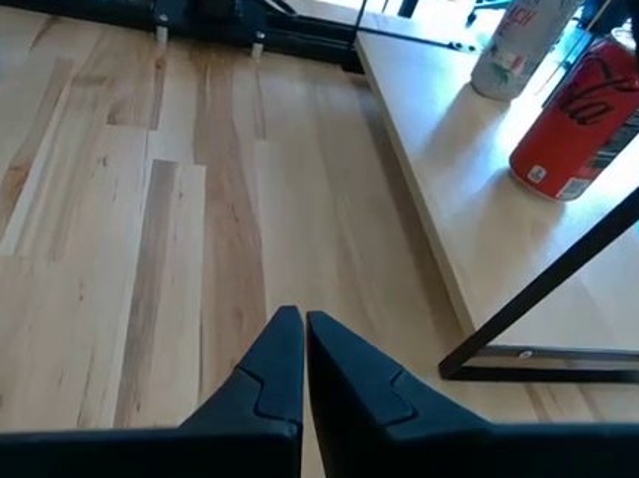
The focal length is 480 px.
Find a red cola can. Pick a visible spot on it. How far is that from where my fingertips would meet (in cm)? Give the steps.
Where the fingertips would meet: pixel (316, 328), depth: about 10.9 cm
Red cola can: pixel (605, 104), depth: about 32.4 cm
Ahead = object depth - fingertip depth = 32.4 - 10.9 = 21.5 cm
Right of the fingertips: about 21.8 cm
Down from the fingertips: about -11.6 cm
Distance = sqrt(ahead^2 + right^2 + down^2) = sqrt(21.5^2 + 21.8^2 + (-11.6)^2) = 32.7 cm
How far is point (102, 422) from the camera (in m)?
0.252
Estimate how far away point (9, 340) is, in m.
0.271
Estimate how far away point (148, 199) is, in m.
0.366
